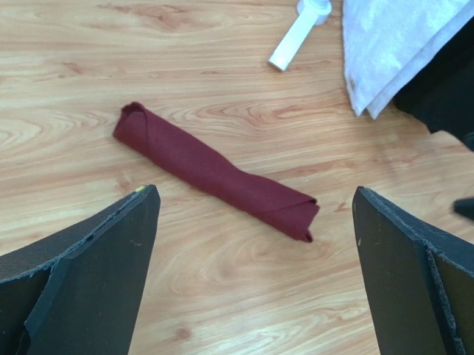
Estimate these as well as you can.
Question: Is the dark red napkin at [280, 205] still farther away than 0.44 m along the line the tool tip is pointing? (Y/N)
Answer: N

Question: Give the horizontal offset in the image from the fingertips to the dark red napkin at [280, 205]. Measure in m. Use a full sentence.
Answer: With respect to the gripper tips, the lateral displacement of the dark red napkin at [280, 205] is 0.027 m to the right.

